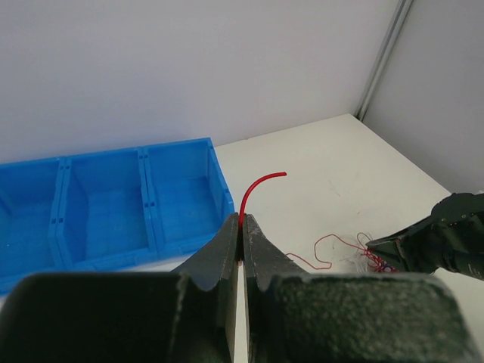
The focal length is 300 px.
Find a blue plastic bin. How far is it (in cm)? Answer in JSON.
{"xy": [190, 200], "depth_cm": 69.3}
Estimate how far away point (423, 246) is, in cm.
44.6
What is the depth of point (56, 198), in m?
0.533
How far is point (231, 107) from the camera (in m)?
0.768
